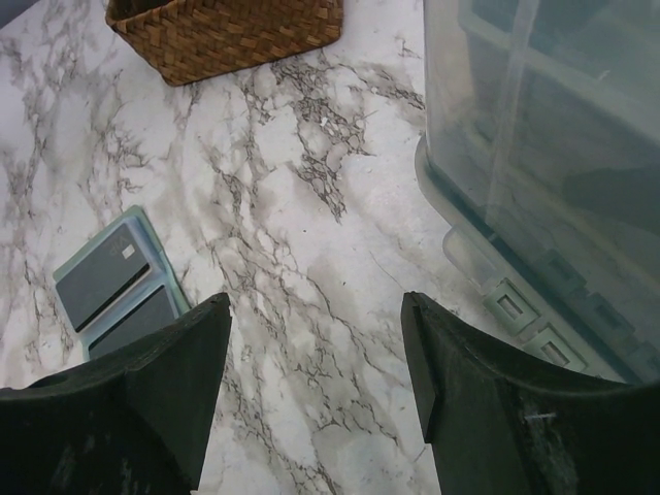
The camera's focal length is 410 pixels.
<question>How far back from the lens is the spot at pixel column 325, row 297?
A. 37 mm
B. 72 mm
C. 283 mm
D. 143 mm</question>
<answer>C</answer>
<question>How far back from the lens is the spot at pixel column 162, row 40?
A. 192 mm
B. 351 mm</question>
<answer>B</answer>
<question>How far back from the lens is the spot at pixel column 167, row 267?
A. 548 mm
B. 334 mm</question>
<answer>B</answer>
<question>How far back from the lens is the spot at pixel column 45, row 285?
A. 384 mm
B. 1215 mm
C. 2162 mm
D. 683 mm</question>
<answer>A</answer>
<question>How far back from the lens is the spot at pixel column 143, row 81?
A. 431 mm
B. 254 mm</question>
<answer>A</answer>
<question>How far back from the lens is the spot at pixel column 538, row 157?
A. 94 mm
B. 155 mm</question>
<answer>A</answer>
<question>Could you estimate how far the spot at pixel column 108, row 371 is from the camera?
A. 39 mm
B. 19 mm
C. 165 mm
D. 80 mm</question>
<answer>D</answer>
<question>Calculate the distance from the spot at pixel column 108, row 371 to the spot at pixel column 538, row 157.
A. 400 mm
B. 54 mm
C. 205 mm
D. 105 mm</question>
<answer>D</answer>
